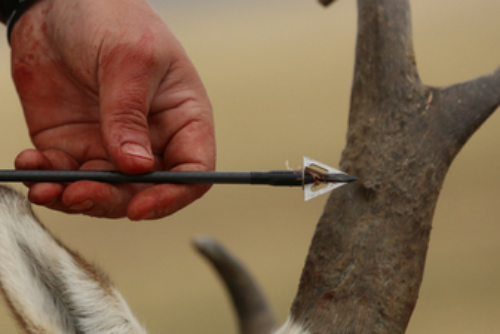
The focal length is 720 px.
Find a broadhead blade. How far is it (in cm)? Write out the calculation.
Location: (327, 174)
Edge pixels: (303, 169), (356, 178)
Size in the image = sqrt((356 - 303)^2 + (178 - 169)^2) = 54 px
Physical size: about 2.6 cm
Distance = focal length * physical size / size in the image = 720 * 2.6 / 54 = 34.7 cm
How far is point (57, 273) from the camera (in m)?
0.31
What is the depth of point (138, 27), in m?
0.40
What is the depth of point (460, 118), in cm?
39.5
